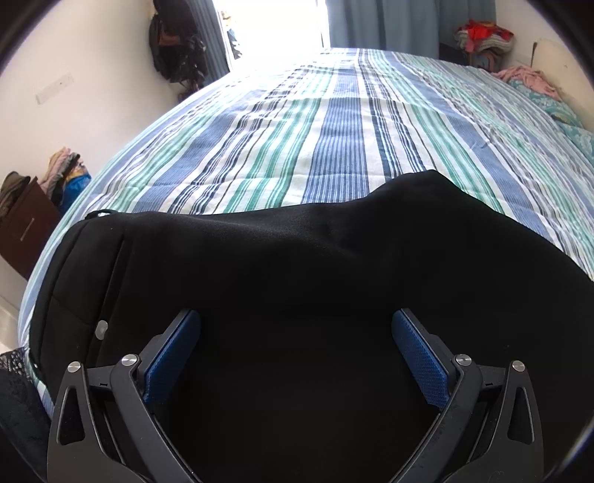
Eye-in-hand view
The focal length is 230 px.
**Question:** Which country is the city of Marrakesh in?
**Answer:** Morocco

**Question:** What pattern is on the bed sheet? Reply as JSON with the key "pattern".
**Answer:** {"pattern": "striped"}

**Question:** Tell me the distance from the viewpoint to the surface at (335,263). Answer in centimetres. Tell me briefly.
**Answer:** The depth of the surface at (335,263) is 10.9 cm.

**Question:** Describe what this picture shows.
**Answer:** A gripper with blue pads is at a piece of black fabric on a bed with a striped sheet, with piles of clothes and curtains in the background.

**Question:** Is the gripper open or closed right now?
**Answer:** The gripper is open, with its two fingers spread apart.

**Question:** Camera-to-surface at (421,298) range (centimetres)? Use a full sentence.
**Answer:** From the viewpoint of this photo, the surface at (421,298) is 9.7 cm away.

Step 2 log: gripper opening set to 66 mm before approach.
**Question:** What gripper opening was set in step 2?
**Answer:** The gripper opening was set to 66 mm.

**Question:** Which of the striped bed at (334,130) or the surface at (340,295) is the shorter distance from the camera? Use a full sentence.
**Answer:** In this photo, of the striped bed at (334,130) and the surface at (340,295), the one closer to the camera is the surface at (340,295).

